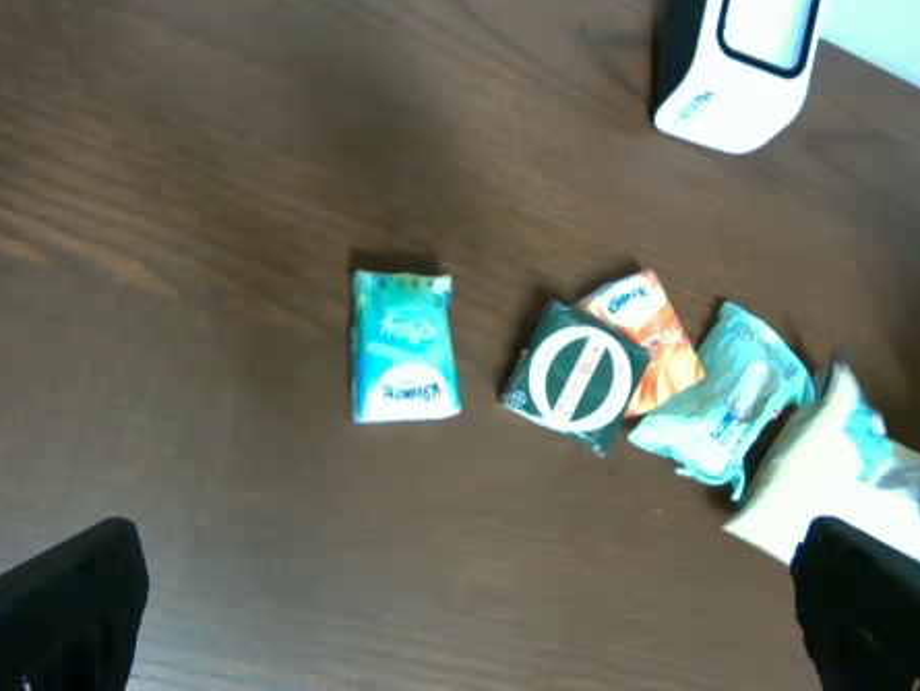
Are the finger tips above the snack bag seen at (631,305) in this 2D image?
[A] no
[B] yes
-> [A] no
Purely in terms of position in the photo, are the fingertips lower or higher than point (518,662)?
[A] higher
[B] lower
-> [A] higher
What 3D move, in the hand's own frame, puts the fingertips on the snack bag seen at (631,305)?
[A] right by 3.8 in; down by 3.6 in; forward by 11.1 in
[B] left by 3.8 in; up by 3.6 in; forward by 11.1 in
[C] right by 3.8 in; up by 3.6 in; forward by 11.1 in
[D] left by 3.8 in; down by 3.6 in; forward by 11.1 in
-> [A] right by 3.8 in; down by 3.6 in; forward by 11.1 in
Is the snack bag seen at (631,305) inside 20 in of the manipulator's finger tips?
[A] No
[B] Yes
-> [B] Yes
